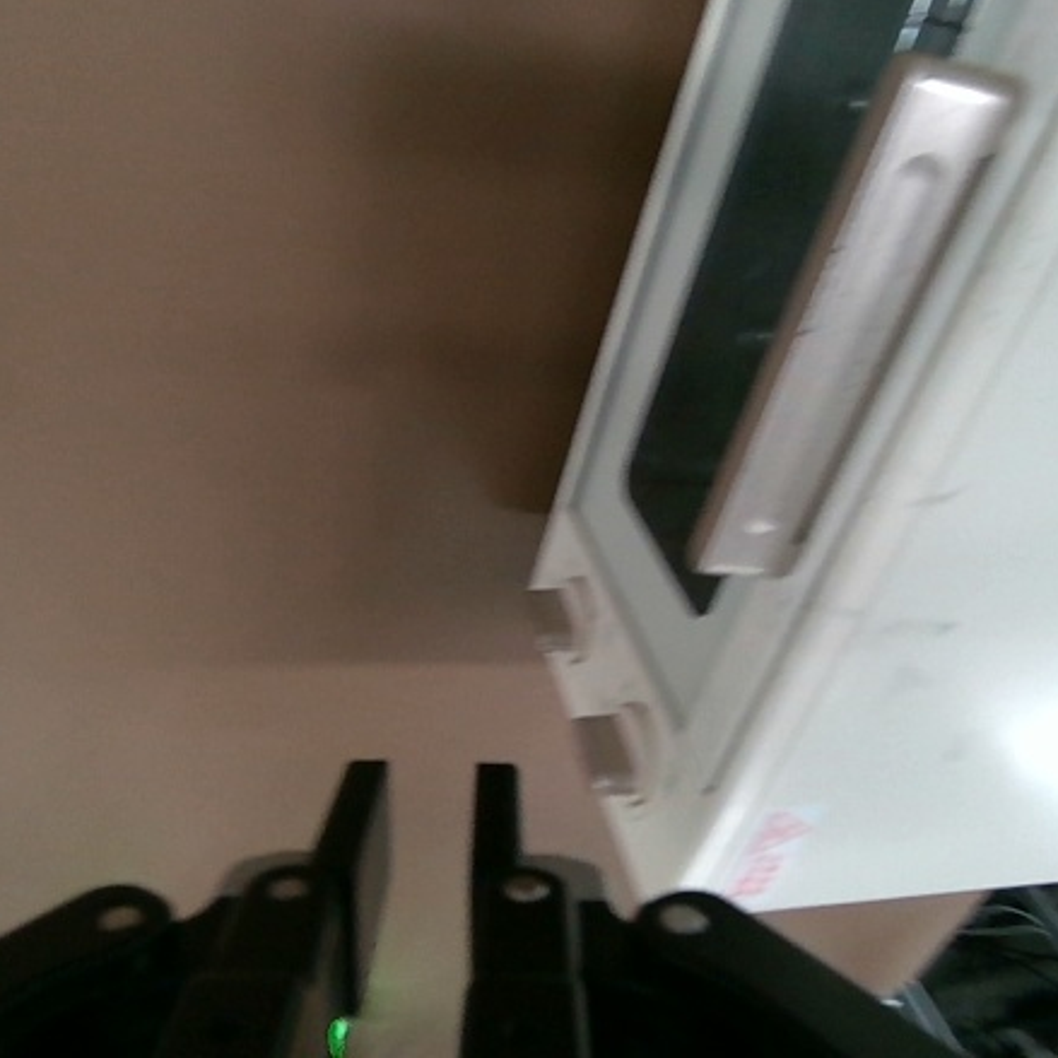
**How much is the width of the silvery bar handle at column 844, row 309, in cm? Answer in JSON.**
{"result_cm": 2.8}

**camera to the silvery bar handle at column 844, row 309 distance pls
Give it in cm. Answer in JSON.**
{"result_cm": 21.4}

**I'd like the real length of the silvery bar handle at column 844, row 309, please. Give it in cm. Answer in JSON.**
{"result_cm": 13.2}

